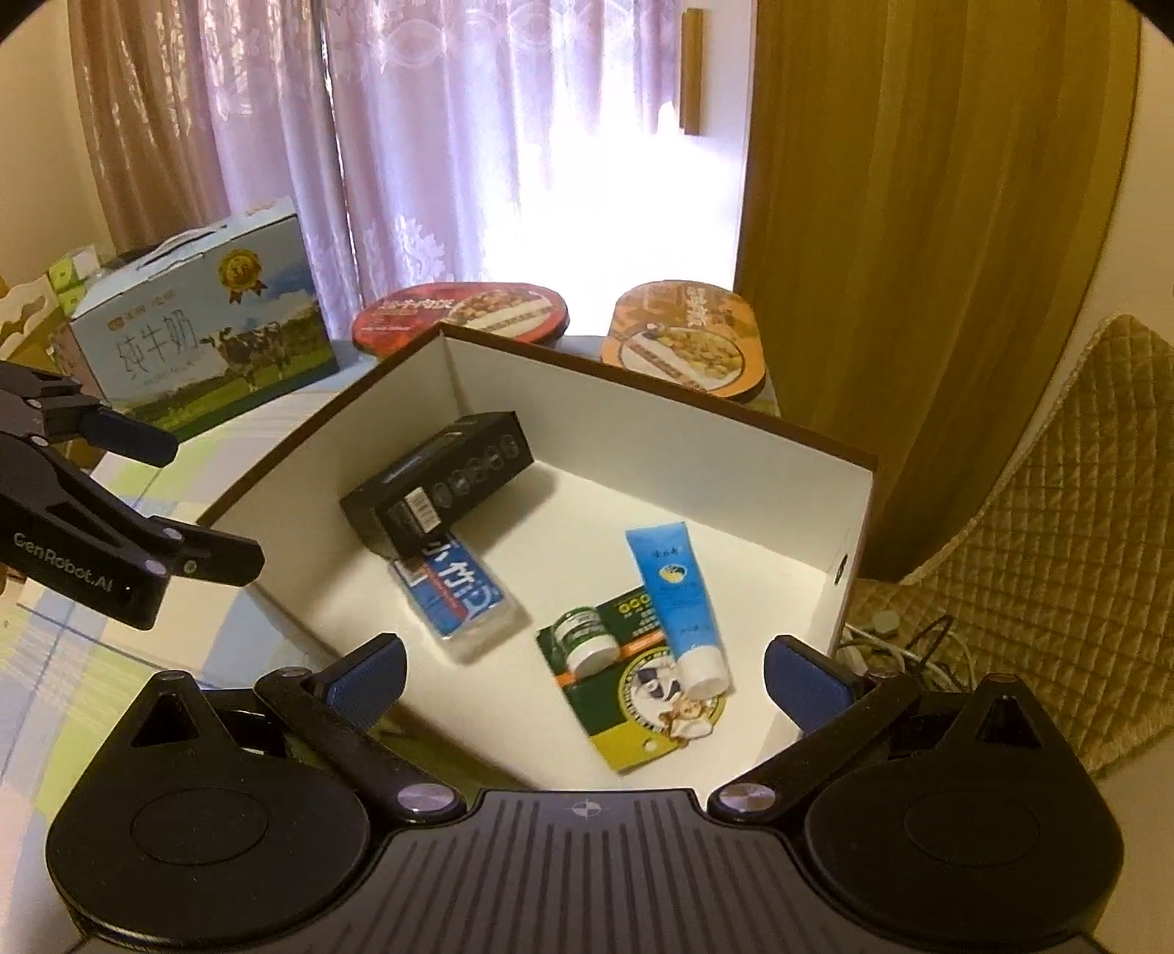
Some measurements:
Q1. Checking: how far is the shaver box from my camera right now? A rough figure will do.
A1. 14 inches.

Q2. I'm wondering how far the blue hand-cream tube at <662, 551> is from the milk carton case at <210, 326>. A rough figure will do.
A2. 20 inches.

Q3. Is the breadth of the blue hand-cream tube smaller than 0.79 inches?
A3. No.

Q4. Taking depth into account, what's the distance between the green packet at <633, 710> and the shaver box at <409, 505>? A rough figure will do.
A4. 8 inches.

